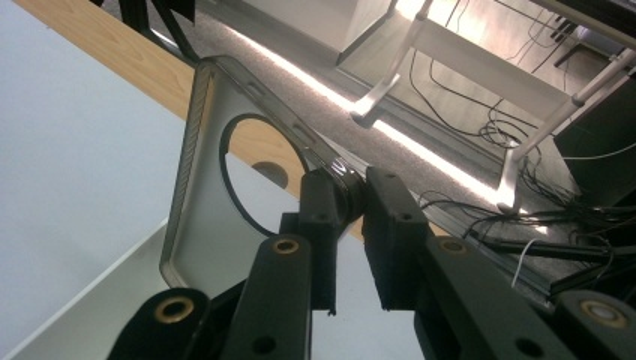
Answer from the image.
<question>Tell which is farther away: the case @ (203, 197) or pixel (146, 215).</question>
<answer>pixel (146, 215)</answer>
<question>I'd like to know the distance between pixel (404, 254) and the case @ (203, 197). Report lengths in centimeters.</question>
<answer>approx. 12.5 centimeters</answer>
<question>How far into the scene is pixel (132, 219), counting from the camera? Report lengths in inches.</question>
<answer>approx. 11.8 inches</answer>
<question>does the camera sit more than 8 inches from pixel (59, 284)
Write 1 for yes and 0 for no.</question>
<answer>1</answer>
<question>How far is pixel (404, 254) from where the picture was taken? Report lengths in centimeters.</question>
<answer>approx. 7.6 centimeters</answer>
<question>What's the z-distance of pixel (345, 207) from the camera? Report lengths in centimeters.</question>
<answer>approx. 10.3 centimeters</answer>
